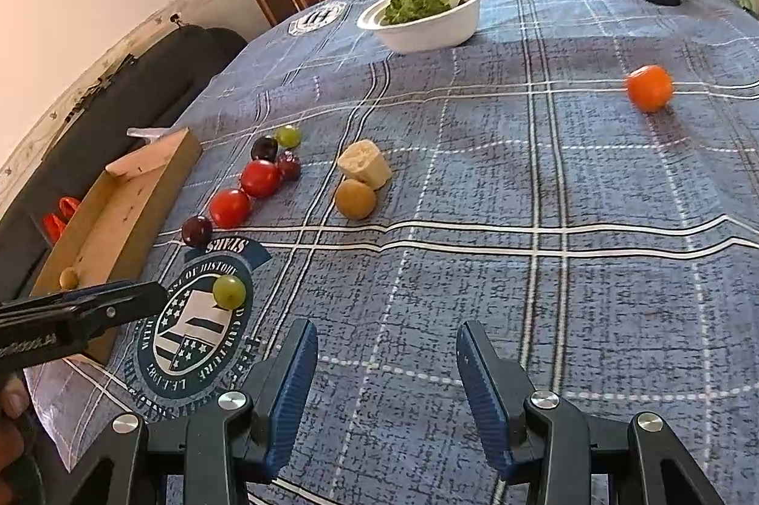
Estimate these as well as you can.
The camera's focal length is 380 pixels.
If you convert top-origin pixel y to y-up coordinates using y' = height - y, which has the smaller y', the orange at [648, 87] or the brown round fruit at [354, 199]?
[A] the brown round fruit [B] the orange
A
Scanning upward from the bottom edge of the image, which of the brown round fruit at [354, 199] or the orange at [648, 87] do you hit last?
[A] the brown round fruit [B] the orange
B
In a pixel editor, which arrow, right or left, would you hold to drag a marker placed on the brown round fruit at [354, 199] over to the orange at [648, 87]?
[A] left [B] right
B
